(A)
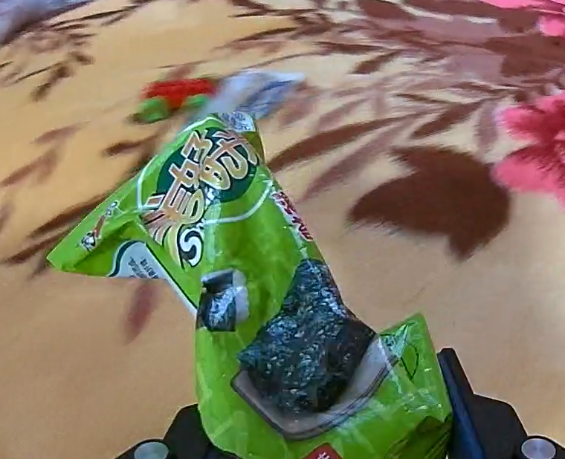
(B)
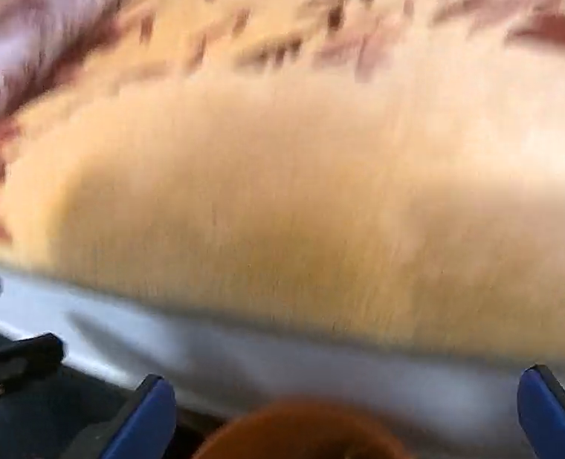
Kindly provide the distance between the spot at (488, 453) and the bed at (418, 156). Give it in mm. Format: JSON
{"result_mm": 378}
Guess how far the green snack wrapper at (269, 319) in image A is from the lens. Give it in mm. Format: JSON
{"result_mm": 95}
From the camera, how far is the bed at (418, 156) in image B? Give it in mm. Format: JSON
{"result_mm": 213}
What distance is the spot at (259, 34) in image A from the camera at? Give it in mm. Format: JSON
{"result_mm": 432}
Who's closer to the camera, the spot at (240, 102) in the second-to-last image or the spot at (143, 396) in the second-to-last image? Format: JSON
{"result": "spot at (143, 396) in the second-to-last image"}
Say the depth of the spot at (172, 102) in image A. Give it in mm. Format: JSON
{"result_mm": 351}
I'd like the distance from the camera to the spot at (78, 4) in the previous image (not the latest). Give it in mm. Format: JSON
{"result_mm": 605}
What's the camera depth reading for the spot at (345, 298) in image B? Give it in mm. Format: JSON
{"result_mm": 201}
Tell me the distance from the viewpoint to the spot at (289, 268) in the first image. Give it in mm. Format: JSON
{"result_mm": 101}
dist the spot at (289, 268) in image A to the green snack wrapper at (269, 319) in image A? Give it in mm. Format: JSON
{"result_mm": 13}
